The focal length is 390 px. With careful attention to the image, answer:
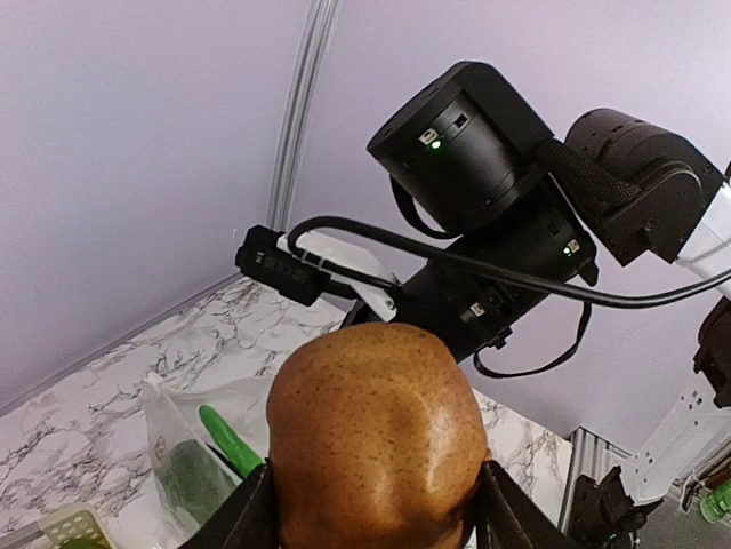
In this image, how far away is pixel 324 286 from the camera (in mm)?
213

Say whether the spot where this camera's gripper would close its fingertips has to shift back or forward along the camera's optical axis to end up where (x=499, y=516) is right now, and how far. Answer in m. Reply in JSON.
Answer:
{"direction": "back", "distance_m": 0.023}

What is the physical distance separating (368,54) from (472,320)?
55.2cm

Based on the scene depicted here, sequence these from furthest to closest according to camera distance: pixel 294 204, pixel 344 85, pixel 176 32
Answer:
pixel 294 204
pixel 344 85
pixel 176 32

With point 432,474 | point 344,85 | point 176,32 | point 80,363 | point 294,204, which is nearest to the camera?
point 432,474

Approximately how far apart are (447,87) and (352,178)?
0.55 m

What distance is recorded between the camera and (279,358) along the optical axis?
0.60m

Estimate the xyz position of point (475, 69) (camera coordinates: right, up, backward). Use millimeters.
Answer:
(42, 88, -139)

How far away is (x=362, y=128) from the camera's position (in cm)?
62.4

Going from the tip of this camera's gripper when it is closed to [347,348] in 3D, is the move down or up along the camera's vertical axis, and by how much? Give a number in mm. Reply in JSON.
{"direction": "up", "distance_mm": 38}

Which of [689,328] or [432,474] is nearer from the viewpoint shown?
[432,474]

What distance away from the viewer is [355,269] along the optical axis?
0.642 feet

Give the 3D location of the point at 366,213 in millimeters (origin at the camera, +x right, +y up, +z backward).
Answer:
(-12, 123, -684)

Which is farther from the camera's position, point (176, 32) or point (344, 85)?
point (344, 85)

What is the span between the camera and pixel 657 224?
136 mm

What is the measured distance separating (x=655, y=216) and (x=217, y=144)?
591mm

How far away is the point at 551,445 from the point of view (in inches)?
22.90

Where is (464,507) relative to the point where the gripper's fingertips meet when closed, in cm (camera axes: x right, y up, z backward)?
(2.0, 0.1, 1.5)

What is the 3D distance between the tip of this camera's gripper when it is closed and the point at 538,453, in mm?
592

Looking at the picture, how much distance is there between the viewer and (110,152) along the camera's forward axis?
1.287 feet

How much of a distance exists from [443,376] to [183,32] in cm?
52.8

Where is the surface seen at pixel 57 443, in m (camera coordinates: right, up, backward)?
(-0.404, -0.206, -0.350)

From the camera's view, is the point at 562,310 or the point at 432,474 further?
the point at 562,310

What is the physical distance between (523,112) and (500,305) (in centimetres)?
9.3

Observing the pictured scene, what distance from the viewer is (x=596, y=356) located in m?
0.57

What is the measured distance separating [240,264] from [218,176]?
456 mm

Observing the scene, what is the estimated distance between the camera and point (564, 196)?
0.561 ft
